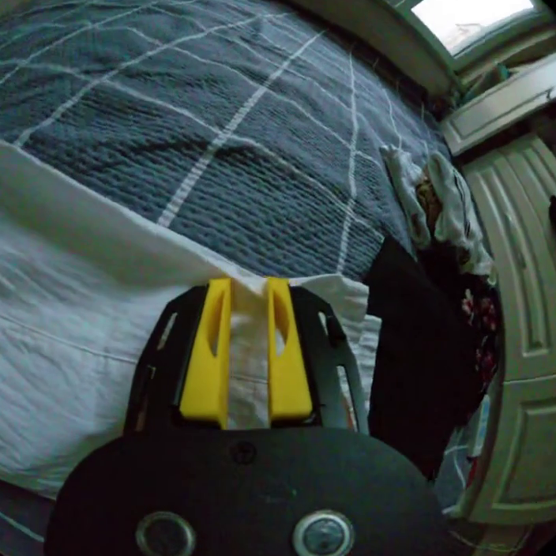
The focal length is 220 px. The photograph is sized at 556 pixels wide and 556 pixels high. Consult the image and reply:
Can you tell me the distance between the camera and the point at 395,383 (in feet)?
0.786

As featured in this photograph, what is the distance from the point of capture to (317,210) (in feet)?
1.060

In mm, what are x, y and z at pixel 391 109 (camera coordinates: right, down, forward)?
(536, -771, 784)

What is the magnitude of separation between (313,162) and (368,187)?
139mm

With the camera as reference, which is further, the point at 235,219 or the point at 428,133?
the point at 428,133

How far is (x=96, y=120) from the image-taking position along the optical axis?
0.181 metres

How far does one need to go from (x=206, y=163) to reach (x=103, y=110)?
0.572ft

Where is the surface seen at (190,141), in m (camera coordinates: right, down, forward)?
(-0.110, -0.180, 0.246)

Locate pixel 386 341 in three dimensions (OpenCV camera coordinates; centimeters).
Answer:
(13.4, 7.6, 25.0)

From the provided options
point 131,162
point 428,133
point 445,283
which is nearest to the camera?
point 131,162

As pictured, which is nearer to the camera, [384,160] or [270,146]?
[270,146]

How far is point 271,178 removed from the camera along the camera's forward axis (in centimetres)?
29.5

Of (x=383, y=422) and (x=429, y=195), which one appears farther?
(x=429, y=195)

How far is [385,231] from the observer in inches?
15.73

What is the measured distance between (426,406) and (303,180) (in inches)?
15.26

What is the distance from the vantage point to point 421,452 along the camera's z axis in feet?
0.779

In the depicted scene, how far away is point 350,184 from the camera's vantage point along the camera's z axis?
1.267 ft

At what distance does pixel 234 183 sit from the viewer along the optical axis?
0.264 metres

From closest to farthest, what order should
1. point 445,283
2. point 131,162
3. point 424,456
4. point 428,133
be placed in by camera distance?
point 131,162 → point 424,456 → point 445,283 → point 428,133

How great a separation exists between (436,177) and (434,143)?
100.0 centimetres

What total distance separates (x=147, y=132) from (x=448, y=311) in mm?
524

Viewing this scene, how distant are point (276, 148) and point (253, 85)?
0.186m

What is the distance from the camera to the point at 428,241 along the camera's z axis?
454 millimetres
